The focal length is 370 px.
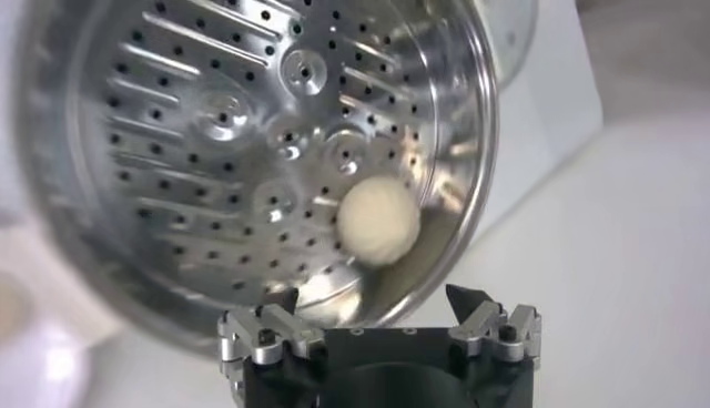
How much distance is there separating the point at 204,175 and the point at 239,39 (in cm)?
10.2

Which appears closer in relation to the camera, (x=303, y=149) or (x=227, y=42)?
(x=227, y=42)

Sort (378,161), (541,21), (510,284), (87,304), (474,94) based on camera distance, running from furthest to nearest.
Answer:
(541,21)
(510,284)
(378,161)
(474,94)
(87,304)

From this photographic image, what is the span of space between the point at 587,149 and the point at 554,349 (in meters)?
0.404

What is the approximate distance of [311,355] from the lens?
0.491 feet

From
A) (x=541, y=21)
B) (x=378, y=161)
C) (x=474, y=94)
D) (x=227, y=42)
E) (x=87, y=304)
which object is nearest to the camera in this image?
(x=87, y=304)

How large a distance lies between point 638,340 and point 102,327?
47.9 cm

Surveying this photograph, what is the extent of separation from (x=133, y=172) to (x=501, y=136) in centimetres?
50.1

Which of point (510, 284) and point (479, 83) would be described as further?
point (510, 284)

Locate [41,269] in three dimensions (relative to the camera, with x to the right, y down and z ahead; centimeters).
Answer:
(-17.3, 3.2, 19.7)

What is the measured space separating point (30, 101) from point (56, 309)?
0.115 metres

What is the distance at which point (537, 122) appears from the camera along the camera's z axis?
1.949 feet

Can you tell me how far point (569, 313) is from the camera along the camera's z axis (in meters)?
0.438

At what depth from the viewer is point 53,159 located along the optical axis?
0.202 metres

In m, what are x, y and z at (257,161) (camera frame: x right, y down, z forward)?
(-0.078, -0.038, 0.284)

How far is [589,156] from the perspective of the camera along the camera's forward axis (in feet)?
2.094

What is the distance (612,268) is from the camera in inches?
17.97

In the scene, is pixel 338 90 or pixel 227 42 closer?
pixel 227 42

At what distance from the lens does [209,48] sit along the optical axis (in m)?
0.256

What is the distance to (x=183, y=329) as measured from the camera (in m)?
0.218

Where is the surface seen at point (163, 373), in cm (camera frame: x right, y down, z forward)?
(-22.5, 18.8, 41.9)

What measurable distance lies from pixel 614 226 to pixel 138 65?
583 millimetres

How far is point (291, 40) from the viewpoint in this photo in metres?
0.280
